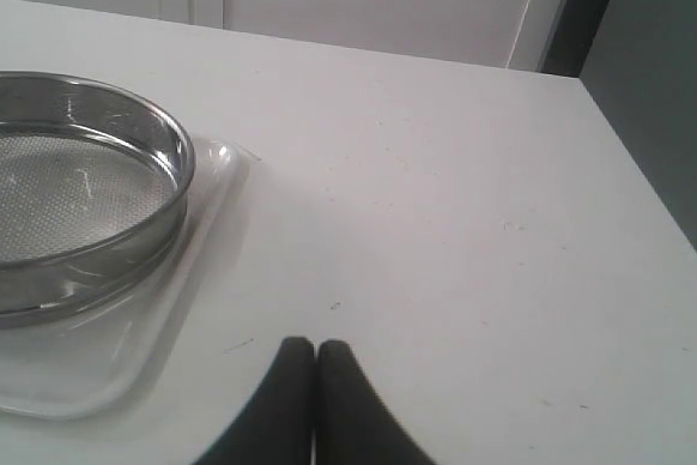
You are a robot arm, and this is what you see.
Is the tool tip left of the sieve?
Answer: No.
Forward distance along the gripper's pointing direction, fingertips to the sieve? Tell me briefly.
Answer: 11.6 inches along the approach axis.
